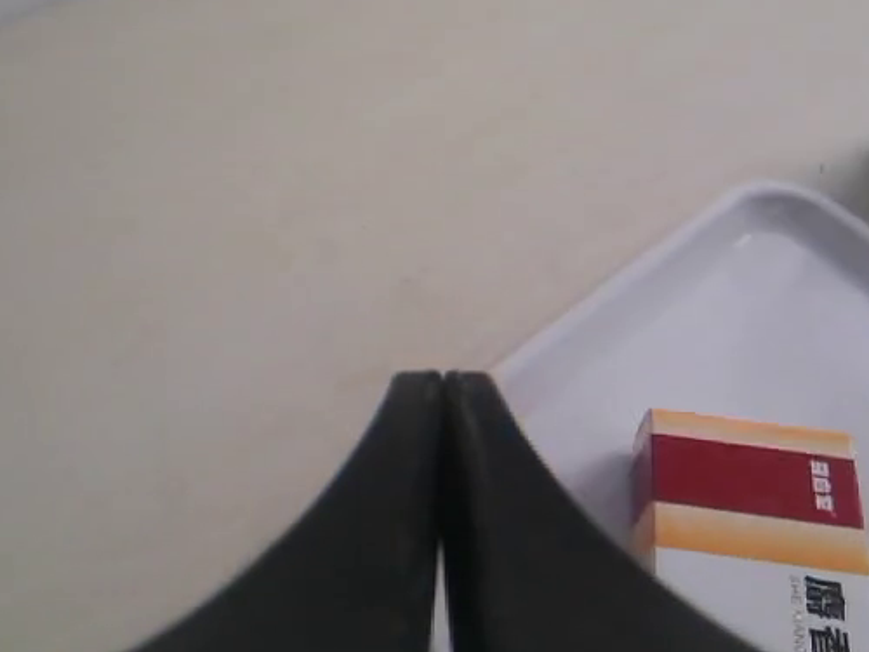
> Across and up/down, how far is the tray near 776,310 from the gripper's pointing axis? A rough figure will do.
You'd move 12 centimetres to the right and 8 centimetres down.
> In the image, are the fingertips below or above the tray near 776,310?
In the image, the fingertips are below the tray near 776,310.
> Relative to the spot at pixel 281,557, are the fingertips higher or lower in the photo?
In the photo, the fingertips appear higher than the spot at pixel 281,557.
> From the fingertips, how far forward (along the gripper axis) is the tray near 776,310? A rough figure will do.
18 centimetres.
